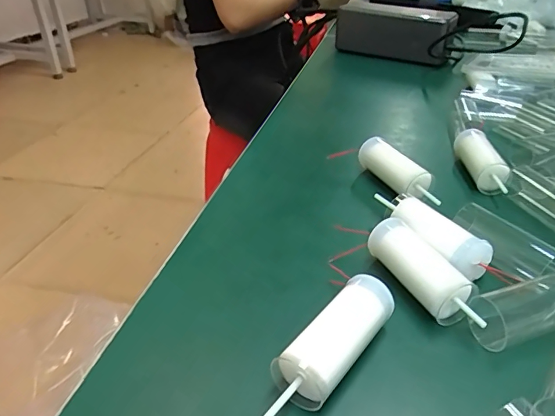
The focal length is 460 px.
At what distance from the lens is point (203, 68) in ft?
3.515

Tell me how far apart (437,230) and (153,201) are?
5.125 feet

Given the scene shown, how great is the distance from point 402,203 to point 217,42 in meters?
0.889

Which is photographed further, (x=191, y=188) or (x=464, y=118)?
(x=191, y=188)

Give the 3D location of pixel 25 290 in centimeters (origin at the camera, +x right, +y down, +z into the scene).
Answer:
(-70.6, 23.2, 134.6)

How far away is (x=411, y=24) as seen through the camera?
0.486m

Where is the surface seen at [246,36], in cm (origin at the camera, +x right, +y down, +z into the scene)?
(-6.6, -37.8, 101.0)

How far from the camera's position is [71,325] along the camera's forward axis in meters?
0.745

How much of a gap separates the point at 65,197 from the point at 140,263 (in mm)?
497

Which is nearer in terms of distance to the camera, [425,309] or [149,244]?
[425,309]

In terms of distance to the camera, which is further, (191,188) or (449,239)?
(191,188)

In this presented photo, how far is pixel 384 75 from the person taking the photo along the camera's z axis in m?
0.481

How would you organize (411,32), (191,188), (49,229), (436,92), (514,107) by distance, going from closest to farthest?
(514,107), (436,92), (411,32), (49,229), (191,188)

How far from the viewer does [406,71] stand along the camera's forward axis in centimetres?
48.2

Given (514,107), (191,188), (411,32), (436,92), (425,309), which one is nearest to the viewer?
(425,309)

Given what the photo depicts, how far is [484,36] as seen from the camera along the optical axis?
594 millimetres

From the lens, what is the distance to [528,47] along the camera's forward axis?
1.818ft

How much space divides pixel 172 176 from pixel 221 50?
3.302 ft

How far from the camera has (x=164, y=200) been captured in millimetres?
1672

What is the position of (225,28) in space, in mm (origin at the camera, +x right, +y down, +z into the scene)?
(-107, -373, 956)

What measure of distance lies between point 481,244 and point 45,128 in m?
2.343

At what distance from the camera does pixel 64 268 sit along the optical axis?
1395 mm

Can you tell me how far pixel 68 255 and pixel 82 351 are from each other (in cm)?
77.2
